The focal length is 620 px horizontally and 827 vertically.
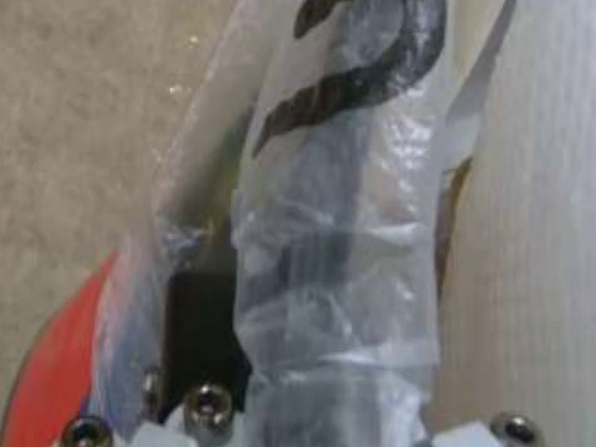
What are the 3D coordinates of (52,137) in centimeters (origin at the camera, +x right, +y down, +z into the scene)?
(-21.6, -5.8, 51.7)

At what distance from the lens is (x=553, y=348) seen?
0.14m

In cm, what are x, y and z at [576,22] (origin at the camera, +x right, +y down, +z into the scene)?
(5.3, -2.9, 13.0)

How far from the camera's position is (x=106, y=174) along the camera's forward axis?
529 mm

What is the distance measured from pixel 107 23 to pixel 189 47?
0.282 feet

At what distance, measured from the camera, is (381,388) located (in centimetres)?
9.2

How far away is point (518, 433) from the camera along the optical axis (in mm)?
102

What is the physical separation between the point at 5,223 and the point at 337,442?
0.45 metres

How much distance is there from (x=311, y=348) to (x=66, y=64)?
0.53 metres

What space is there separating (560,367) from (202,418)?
0.08 meters

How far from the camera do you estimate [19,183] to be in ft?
1.59

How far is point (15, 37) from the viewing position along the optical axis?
1.778ft

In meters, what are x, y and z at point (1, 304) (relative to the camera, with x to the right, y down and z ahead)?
(-0.226, 0.046, 0.440)

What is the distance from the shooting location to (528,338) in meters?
0.14

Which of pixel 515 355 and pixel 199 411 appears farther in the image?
pixel 515 355

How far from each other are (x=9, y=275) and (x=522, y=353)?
1.353 feet

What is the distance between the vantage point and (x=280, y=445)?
0.09 metres

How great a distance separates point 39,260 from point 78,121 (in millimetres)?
115

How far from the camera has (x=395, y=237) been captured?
97 mm

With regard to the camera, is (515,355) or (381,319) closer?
(381,319)
